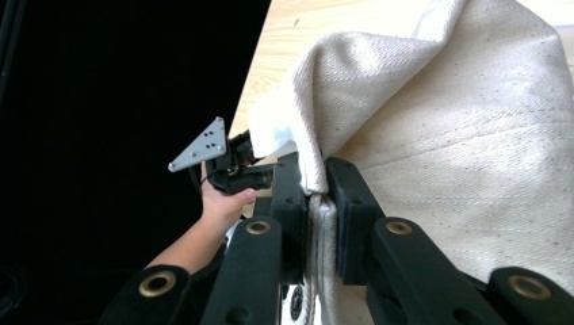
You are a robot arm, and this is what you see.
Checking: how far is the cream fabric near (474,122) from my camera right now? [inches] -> About 6.0 inches.
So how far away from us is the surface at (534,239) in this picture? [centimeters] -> About 13.0 centimeters.
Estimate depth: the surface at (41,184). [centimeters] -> About 92.7 centimeters.
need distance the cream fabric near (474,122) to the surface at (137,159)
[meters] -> About 1.157 meters.
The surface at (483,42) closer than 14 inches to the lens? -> Yes.
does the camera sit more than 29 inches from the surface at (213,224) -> No.
